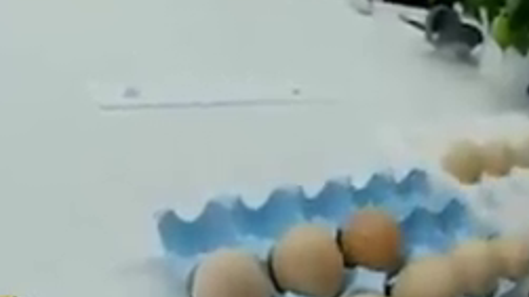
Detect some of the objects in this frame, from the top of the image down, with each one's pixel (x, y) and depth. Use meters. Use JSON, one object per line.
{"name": "brown egg", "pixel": [498, 159], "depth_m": 0.402}
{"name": "brown egg", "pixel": [464, 161], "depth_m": 0.380}
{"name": "brown egg", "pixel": [371, 239], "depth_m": 0.256}

